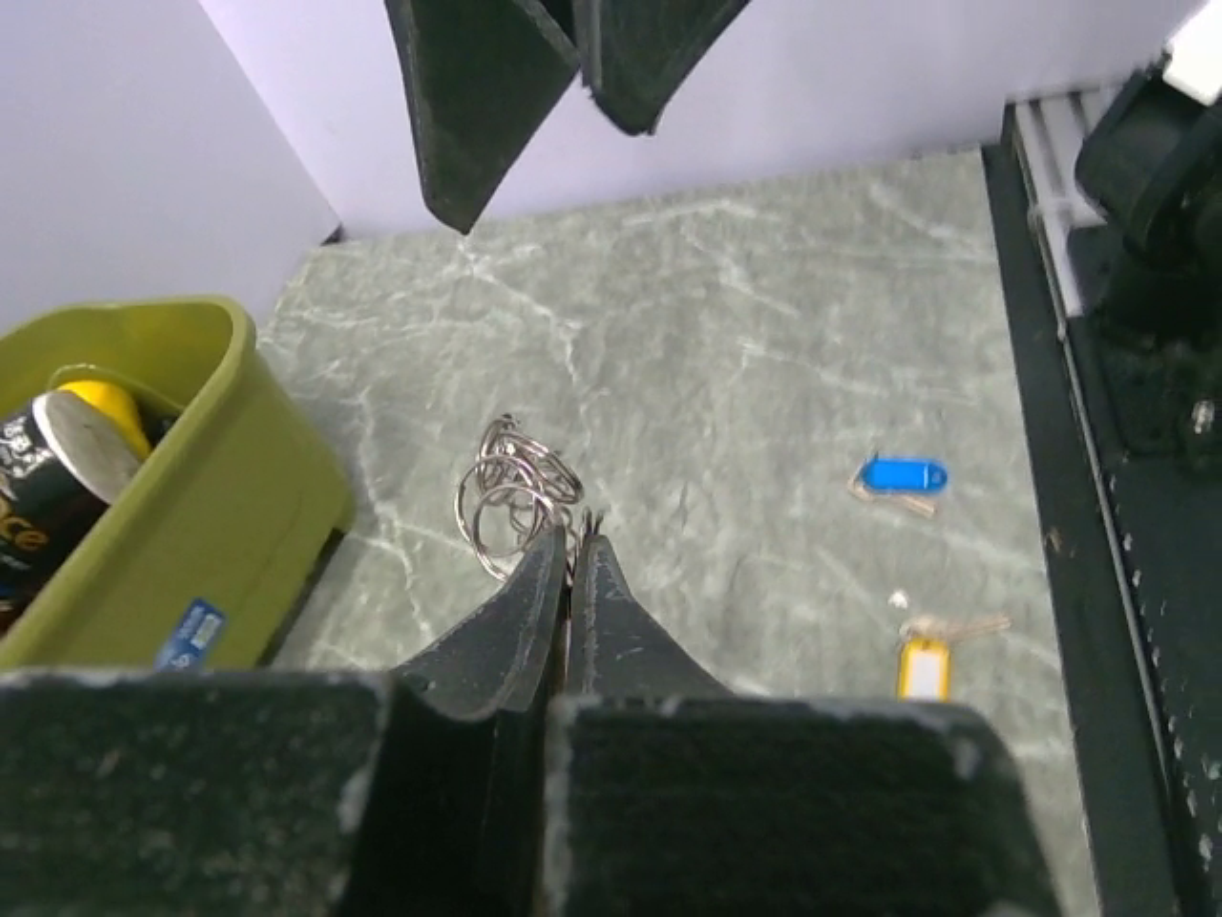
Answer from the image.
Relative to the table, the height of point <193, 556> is 11.1 cm.
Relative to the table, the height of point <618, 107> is 31.9 cm.
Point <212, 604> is 8.0 cm above the table.
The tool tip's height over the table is 26.2 cm.
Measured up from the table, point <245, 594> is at 6.0 cm.
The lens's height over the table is 38.1 cm.
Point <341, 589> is 0.0 cm above the table.
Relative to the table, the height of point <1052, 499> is 0.0 cm.
